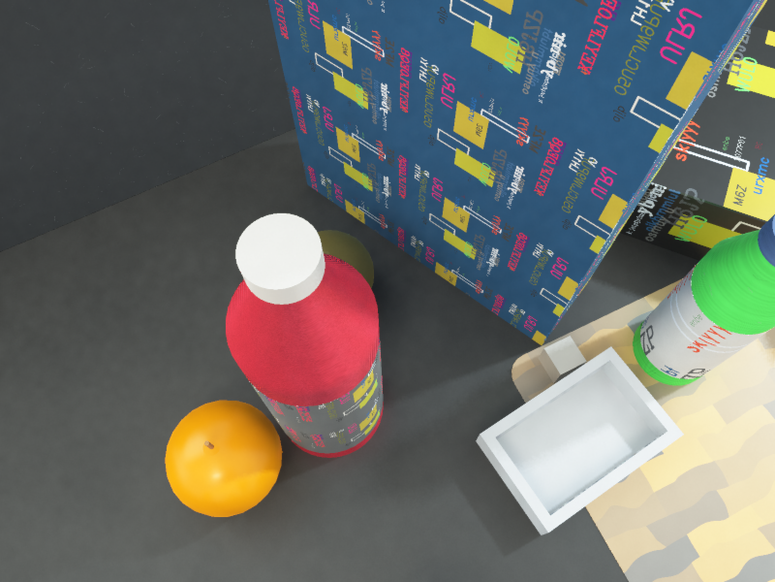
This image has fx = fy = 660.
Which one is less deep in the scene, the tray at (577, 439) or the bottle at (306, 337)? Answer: bottle
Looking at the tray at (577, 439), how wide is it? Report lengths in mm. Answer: 66
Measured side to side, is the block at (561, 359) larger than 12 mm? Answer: Yes.
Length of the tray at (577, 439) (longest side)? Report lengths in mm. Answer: 105
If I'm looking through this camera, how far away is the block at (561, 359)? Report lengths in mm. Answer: 414
